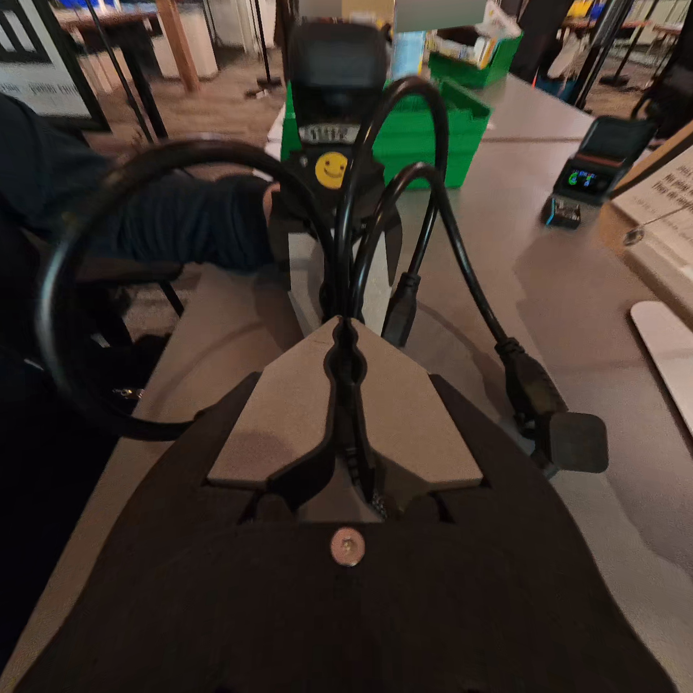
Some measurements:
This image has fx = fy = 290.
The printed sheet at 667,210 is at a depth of 8.1 inches.
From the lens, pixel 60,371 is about 3.3 inches away.
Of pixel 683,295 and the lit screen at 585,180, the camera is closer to pixel 683,295.
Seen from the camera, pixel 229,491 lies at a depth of 2.5 inches.
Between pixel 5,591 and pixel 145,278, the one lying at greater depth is pixel 145,278.
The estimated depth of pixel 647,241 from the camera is 7.7 inches.
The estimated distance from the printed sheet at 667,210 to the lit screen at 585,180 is 11.2 inches.
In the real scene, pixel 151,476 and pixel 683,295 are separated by 10.7 inches, point to point.
